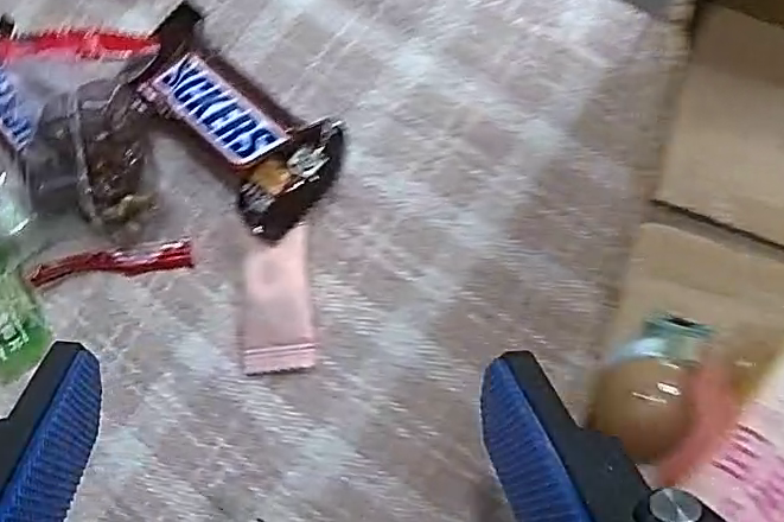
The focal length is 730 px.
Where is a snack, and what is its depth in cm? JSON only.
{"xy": [282, 159], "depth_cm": 21.9}
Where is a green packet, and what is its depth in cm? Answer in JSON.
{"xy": [6, 310], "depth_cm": 23.2}
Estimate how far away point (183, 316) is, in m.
0.222
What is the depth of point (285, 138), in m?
0.216
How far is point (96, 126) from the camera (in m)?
0.213
